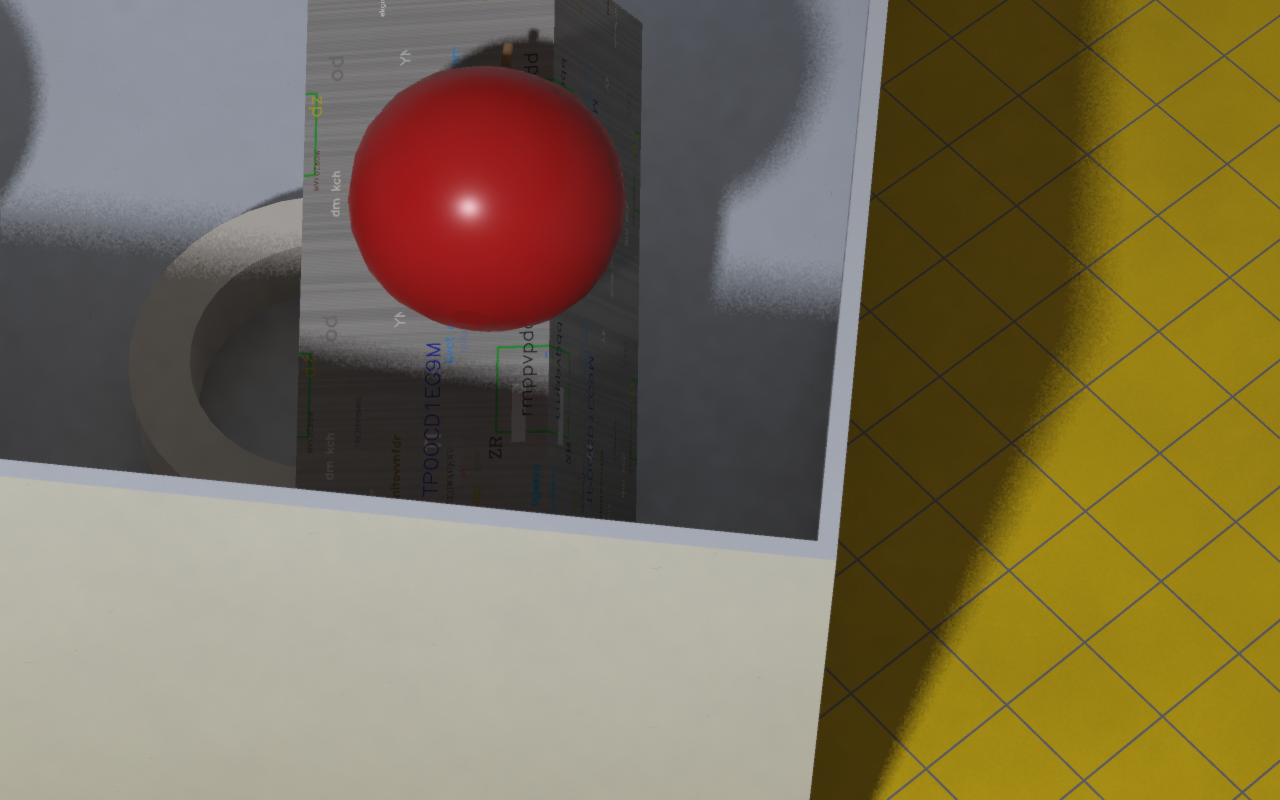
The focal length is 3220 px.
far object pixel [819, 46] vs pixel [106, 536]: Pixel [819, 46].
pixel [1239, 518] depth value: 90.3 cm.
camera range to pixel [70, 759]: 75.7 cm.
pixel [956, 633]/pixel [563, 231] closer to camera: Pixel [563, 231].
